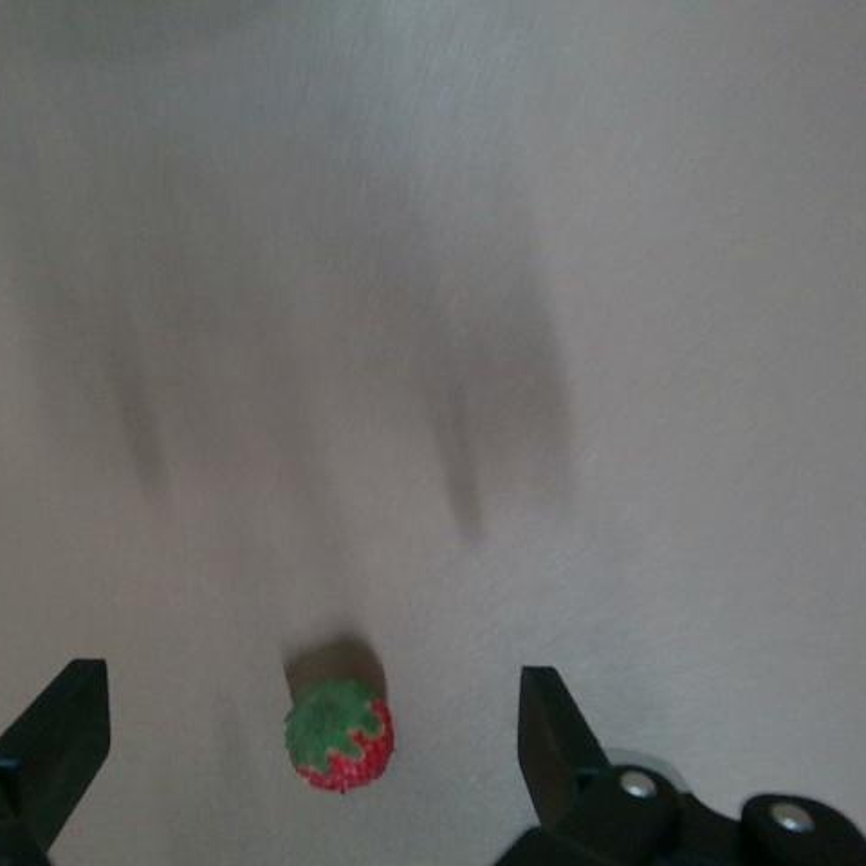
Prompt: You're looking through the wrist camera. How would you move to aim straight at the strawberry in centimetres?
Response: right 0.5, down 2.5

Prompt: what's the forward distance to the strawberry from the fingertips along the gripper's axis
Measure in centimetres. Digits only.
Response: 3.9

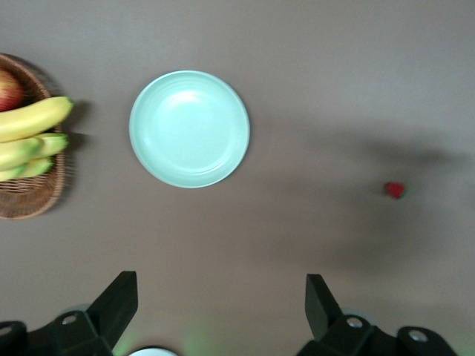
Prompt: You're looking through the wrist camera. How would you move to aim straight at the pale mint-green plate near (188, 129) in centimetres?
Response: left 8.0, up 12.3

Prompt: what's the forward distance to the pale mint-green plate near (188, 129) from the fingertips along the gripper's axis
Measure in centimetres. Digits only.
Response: 35.5

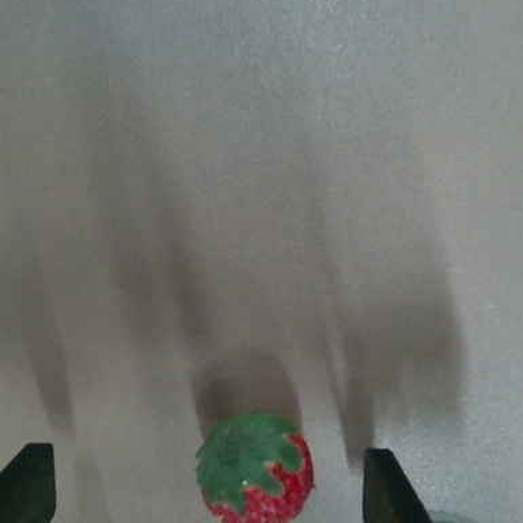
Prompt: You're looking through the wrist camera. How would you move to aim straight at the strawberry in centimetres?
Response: right 1.4, up 1.0

